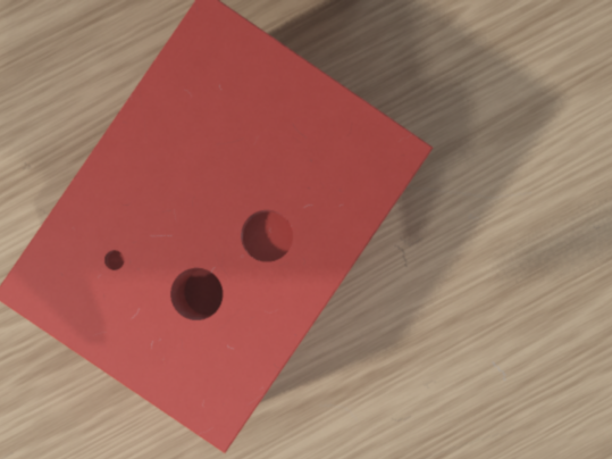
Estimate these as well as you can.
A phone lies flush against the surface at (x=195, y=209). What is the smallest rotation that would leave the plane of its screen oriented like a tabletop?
Around 0 degrees
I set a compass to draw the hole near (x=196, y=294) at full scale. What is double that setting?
Around 14 millimeters
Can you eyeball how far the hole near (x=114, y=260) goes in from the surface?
Around 4 millimeters
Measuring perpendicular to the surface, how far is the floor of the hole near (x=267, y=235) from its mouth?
Around 7 millimeters
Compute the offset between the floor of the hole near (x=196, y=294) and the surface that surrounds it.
Around 22 millimeters
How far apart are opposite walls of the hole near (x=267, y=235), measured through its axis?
Around 14 millimeters
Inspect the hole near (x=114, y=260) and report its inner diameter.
Around 5 millimeters
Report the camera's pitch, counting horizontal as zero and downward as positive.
Around 86 degrees
